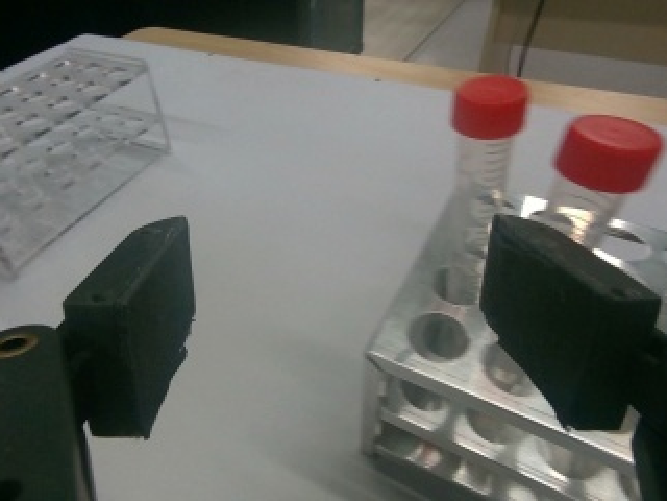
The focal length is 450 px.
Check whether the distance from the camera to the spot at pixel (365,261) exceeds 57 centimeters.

No.

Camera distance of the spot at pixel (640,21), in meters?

Approximately 1.240 meters.

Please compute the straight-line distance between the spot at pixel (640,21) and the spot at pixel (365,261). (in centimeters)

Approximately 139.5 centimeters.

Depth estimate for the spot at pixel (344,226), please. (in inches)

Approximately 11.4 inches.

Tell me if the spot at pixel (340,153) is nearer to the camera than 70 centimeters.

Yes.

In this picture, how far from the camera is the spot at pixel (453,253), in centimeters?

Approximately 16.8 centimeters.

